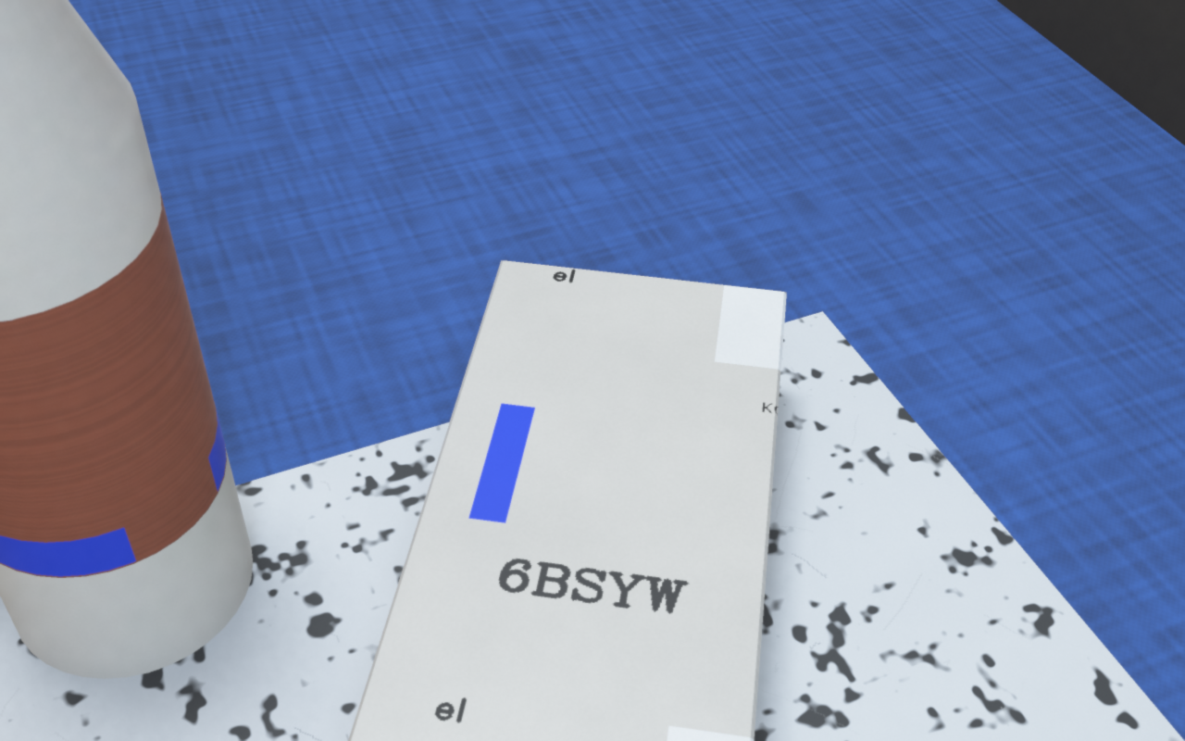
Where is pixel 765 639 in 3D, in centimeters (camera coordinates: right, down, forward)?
(4.3, 6.7, 33.3)

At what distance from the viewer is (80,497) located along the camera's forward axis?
277mm

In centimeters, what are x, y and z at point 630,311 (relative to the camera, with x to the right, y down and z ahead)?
(1.0, -1.6, 36.3)

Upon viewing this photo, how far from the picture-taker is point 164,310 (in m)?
0.270

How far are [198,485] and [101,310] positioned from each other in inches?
2.41

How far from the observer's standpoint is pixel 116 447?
27.4cm

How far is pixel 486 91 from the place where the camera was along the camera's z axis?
512 millimetres

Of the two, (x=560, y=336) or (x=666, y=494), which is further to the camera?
(x=560, y=336)

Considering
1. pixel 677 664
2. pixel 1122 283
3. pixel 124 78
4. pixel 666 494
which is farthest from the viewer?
pixel 1122 283

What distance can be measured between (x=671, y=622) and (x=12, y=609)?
0.155m

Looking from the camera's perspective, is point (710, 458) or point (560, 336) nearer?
point (710, 458)

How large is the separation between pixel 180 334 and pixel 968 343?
243 millimetres

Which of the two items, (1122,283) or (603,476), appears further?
(1122,283)

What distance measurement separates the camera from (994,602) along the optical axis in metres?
0.342

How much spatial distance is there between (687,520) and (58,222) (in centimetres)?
15.1

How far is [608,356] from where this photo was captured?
0.350 meters

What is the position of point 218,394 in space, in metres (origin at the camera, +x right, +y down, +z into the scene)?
(-0.110, 0.007, 0.392)

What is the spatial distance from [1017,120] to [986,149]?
2.5cm

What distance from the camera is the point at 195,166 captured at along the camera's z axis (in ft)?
1.553

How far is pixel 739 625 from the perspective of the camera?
28.9 centimetres

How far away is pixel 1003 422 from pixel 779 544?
0.084 m

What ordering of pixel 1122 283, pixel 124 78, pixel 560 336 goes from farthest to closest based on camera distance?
pixel 1122 283, pixel 560 336, pixel 124 78

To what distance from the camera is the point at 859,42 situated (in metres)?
0.543
